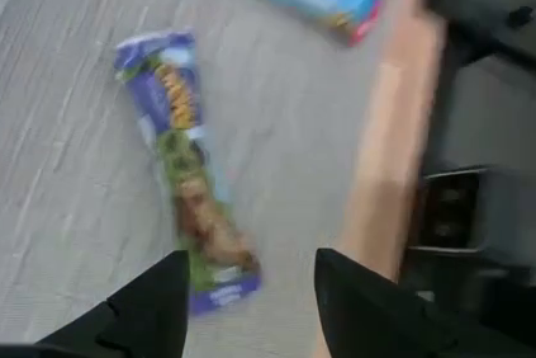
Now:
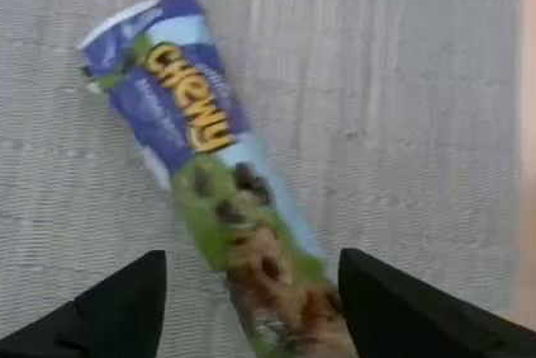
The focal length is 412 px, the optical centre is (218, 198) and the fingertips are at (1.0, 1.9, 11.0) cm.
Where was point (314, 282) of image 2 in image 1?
[222, 212]
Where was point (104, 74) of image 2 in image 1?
[126, 68]
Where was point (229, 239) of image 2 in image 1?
[179, 179]
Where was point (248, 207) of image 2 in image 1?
[193, 163]
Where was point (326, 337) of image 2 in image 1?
[219, 244]
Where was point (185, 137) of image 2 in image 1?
[168, 117]
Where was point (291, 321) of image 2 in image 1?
[202, 231]
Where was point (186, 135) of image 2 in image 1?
[169, 116]
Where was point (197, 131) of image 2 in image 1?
[175, 116]
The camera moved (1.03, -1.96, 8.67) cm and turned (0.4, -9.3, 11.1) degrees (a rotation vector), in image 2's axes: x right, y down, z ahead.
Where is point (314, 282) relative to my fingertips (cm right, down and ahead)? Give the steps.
Same point in image 1: (222, 212)
Lens distortion: small
With the camera's turn undone = (222, 212) rotated by (-0.4, 9.3, -11.1) degrees = (292, 208)
Parallax in y = 208 - 282 = -74 px
Pixels from centre = 208 - 198 = 10 px
Depth = (focal length · move down - pixels from centre · move ahead) / parallax = (412 · (-1.96) - 10 · 8.67) / (-74) = (-807.52 - 86.7) / (-74) = -894.22 / (-74) = 12.1 cm
Right of the camera = (x - centre x) · depth / focal length = (314 - 218) · 12.1 / 412 = 2.8 cm
Down from the camera = (y - centre y) · depth / focal length = (282 - 198) · 12.1 / 412 = 2.5 cm
From the fingertips = (right, down, depth) - fingertips = (2.8, 2.5, 12.1) - (1.0, 1.9, 11.0) = (1.8, 0.6, 1.1) cm
Would the fingertips close on that exact spot? maybe
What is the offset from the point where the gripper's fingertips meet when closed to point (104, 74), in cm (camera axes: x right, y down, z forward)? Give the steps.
Same point in image 1: (126, 68)
Lens distortion: small
With the camera's turn undone = (126, 68) rotated by (-0.4, 9.3, -11.1) degrees = (172, 88)
Parallax in x = 172 - 104 = 68 px
Pixels from centre = 172 - 218 = -46 px
Depth = (focal length · move right - pixels from centre · move ahead) / parallax = (412 · 1.03 - (-46) · 8.67) / 68 = (424.36 - (-398.82)) / 68 = 823.18 / 68 = 12.1 cm
Right of the camera = (x - centre x) · depth / focal length = (104 - 218) · 12.1 / 412 = -3.3 cm
Down from the camera = (y - centre y) · depth / focal length = (74 - 198) · 12.1 / 412 = -3.6 cm
From the fingertips = (right, down, depth) - fingertips = (-3.3, -3.6, 12.1) - (1.0, 1.9, 11.0) = (-4.3, -5.5, 1.1) cm
Would the fingertips close on that exact spot? no
